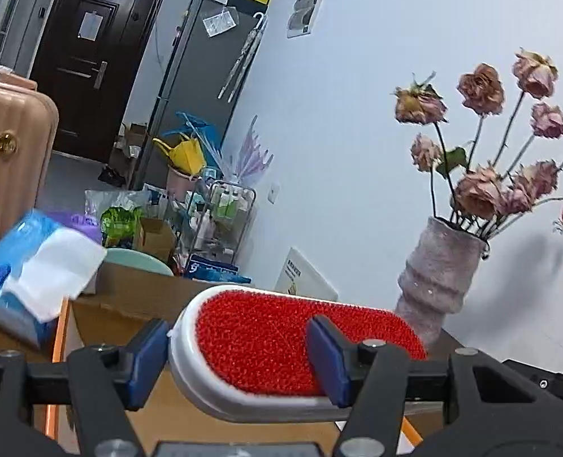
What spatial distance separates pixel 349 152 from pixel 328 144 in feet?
0.618

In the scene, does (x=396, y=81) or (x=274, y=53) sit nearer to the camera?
(x=396, y=81)

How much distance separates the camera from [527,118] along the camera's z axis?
84.1 centimetres

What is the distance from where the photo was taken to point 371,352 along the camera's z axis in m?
0.109

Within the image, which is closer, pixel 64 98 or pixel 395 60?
pixel 395 60

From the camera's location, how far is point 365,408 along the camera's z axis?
2.99 inches

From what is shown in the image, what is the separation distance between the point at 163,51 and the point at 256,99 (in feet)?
7.481

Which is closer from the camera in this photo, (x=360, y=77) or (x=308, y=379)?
(x=308, y=379)

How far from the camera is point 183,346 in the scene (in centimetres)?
13.3

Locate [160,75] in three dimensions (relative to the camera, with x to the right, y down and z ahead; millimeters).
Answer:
(-1329, -1723, 4380)

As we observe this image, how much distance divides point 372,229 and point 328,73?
0.875m

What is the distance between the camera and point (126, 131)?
4.200 meters

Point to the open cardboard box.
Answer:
[124, 299]

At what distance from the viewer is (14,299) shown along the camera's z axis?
1.149 feet

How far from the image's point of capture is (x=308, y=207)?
1.746 m

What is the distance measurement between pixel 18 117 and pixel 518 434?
1.710ft

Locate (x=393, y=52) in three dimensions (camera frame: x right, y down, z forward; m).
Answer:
(0.414, -0.632, 1.400)

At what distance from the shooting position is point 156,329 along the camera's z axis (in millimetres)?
129

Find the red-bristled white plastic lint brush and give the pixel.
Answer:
(288, 349)
